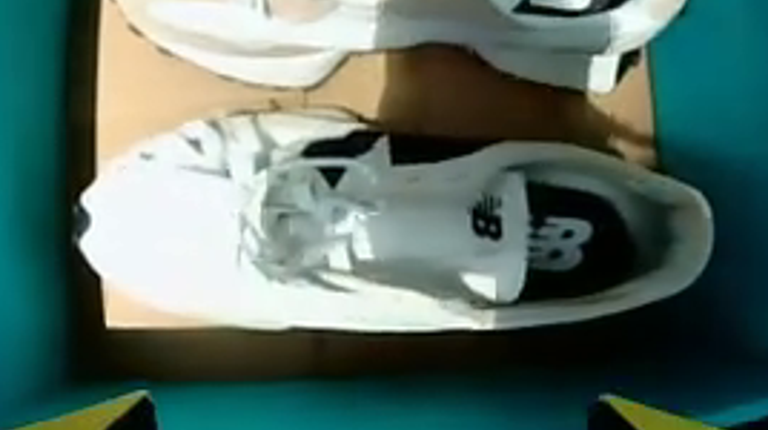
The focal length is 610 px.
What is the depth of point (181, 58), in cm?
32.5
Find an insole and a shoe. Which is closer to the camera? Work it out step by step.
Insole: pixel (580, 247), depth: about 28.9 cm
Shoe: pixel (256, 219), depth: about 23.6 cm
Compare the depths: 23.6 < 28.9
Answer: shoe
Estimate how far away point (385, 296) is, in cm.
22.7
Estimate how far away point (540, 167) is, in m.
0.259
